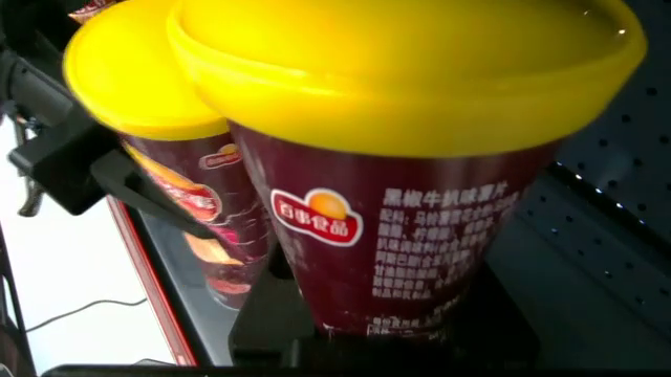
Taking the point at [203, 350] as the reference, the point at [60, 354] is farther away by 86 cm.
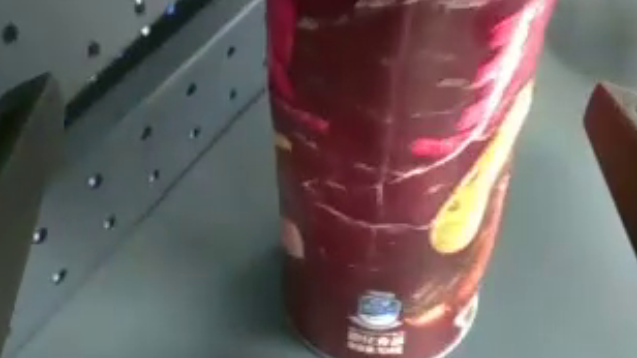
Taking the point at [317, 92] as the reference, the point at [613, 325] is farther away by 8 cm.
